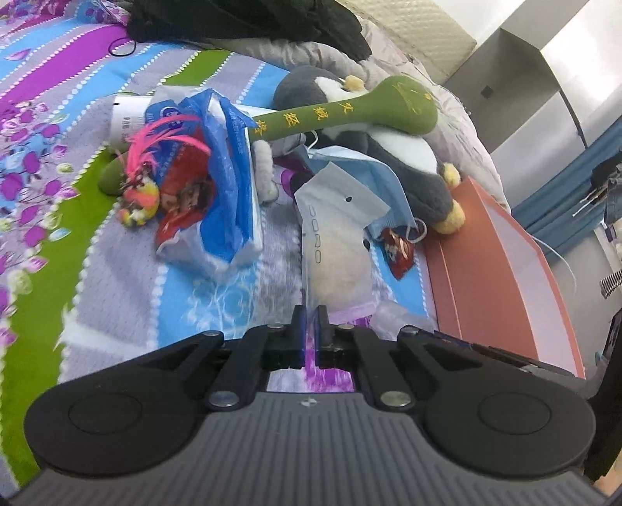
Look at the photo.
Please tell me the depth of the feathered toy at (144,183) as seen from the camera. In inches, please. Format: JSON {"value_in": 7.6}
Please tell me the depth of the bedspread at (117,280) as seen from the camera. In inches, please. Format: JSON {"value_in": 6.7}
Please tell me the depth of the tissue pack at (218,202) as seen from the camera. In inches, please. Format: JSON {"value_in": 7.7}
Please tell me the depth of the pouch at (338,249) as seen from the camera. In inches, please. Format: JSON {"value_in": 6.9}
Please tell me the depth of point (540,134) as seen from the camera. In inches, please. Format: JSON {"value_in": 58.3}
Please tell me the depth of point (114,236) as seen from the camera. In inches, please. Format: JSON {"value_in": 7.3}
